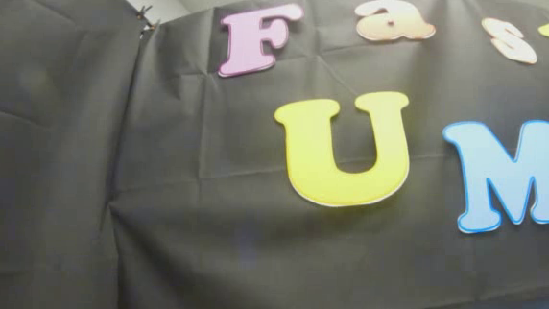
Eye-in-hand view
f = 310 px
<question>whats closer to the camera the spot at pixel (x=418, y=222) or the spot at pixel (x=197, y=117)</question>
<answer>the spot at pixel (x=418, y=222)</answer>
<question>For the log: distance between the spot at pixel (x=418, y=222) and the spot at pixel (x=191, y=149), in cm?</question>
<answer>63.9 centimetres</answer>
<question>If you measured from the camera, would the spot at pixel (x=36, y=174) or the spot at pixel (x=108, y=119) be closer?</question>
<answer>the spot at pixel (x=36, y=174)</answer>
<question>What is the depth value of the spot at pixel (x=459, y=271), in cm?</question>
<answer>56.9 centimetres</answer>
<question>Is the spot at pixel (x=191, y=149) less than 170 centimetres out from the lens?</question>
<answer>yes</answer>
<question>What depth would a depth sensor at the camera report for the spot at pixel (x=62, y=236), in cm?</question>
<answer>58.9 centimetres</answer>
